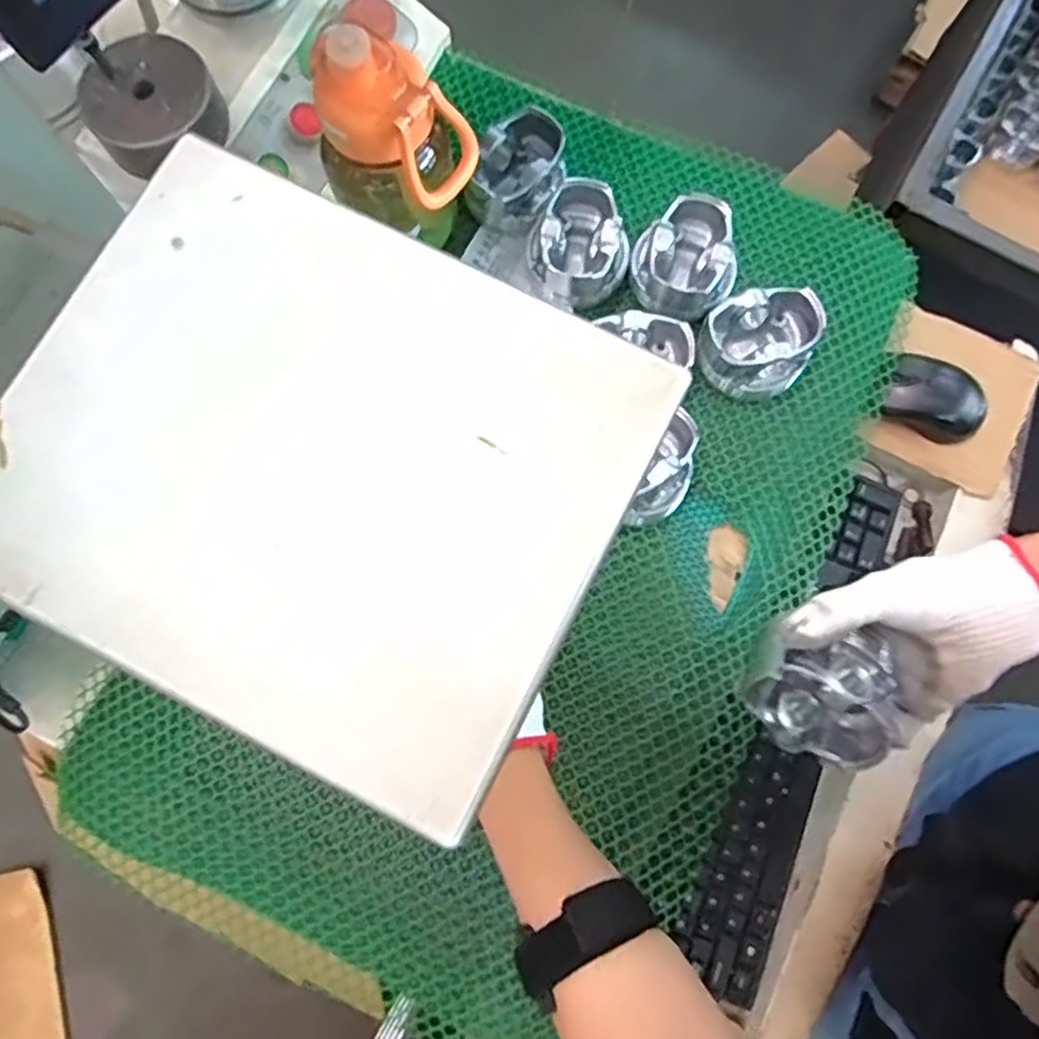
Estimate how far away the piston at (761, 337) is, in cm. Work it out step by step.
Opposite edges: (698, 337), (822, 337)
True span: about 9.4 cm
Span in pixels = 822 - 698 = 124 px
Focal length: about 730 px
Distance = focal length * true span / span in pixels = 730 * 9.4 / 124 = 55.3 cm
